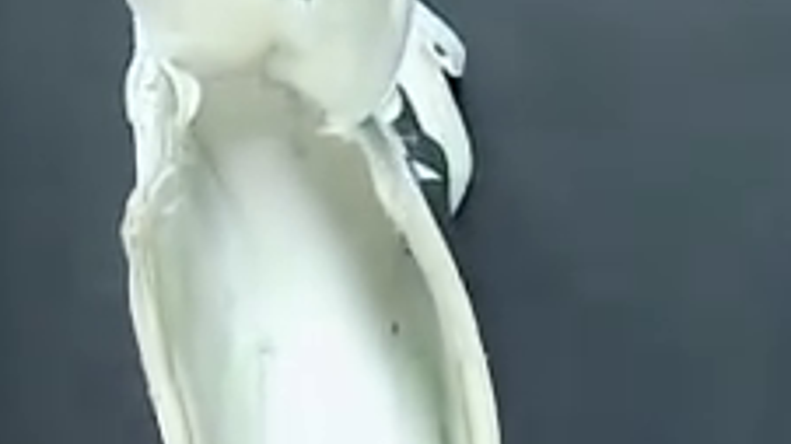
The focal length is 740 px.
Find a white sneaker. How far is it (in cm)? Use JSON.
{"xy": [253, 75], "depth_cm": 16.1}
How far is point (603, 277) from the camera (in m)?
0.246
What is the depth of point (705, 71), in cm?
25.6
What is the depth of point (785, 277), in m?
0.237
